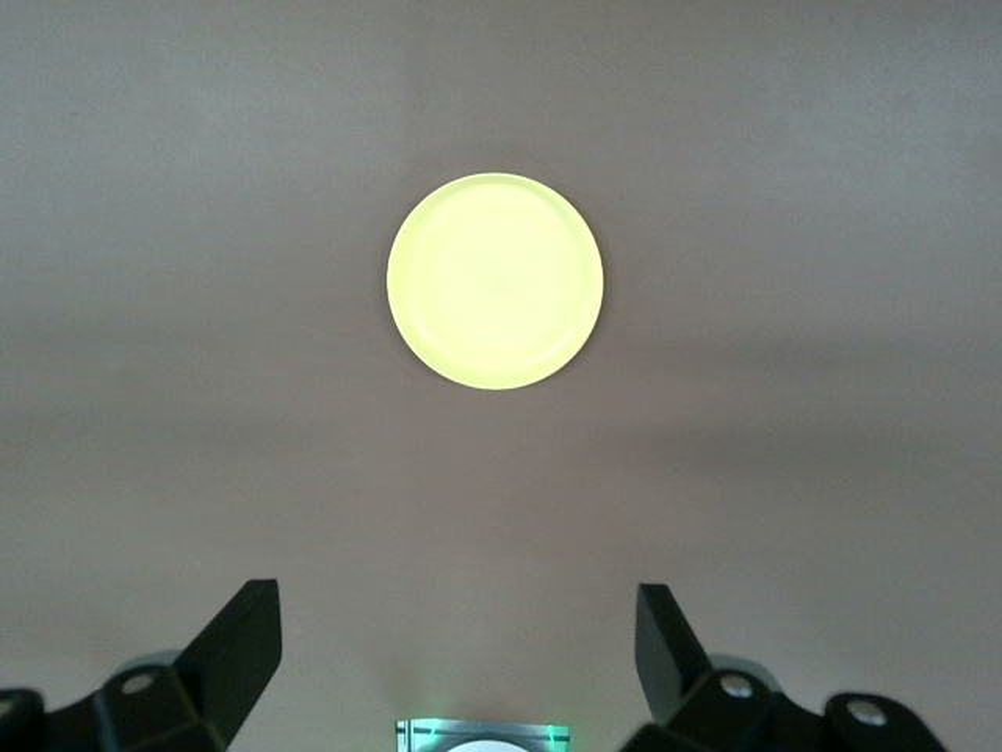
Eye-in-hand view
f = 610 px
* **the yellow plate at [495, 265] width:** 0.185 meters.
